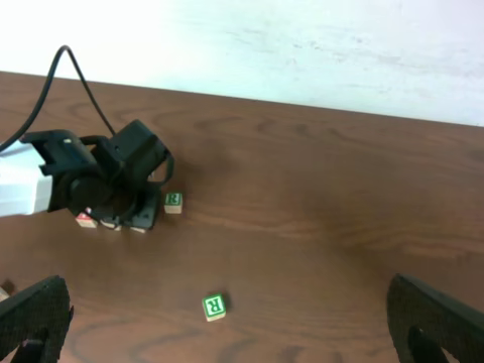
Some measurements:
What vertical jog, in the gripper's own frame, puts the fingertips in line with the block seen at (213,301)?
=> 31.0 centimetres down
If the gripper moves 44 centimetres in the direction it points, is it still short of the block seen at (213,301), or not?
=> nope
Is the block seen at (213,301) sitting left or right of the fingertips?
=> left
